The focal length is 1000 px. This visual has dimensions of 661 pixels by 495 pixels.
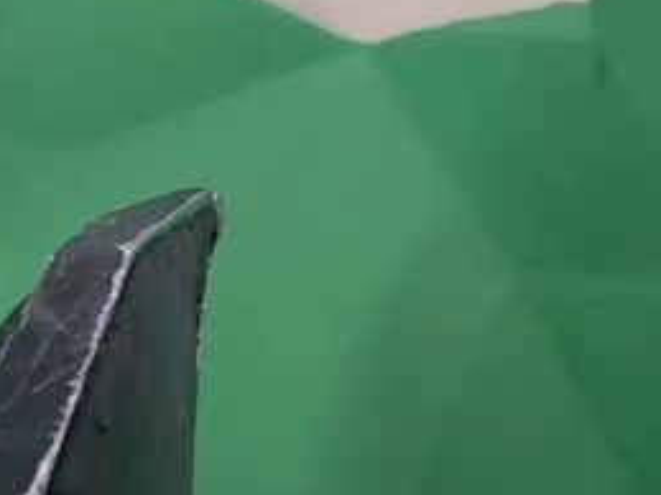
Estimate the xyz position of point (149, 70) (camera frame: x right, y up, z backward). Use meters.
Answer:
(-0.032, 0.032, -0.178)

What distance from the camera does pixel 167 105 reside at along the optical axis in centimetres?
17.4

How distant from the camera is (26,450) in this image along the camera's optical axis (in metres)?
0.065

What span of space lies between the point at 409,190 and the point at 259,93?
1.35 inches

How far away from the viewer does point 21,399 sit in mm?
68

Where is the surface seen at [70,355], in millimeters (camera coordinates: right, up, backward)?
(-17, -7, -70)

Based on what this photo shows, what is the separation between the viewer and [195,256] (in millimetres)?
98

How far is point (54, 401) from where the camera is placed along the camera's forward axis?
0.067 m

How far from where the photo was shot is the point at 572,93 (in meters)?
0.157

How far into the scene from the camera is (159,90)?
175 mm

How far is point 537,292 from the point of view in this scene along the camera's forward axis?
14.3 cm

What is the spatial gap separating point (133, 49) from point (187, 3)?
14 mm

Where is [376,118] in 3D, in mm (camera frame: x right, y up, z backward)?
(8, 21, -162)

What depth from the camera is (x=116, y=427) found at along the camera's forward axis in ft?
0.236
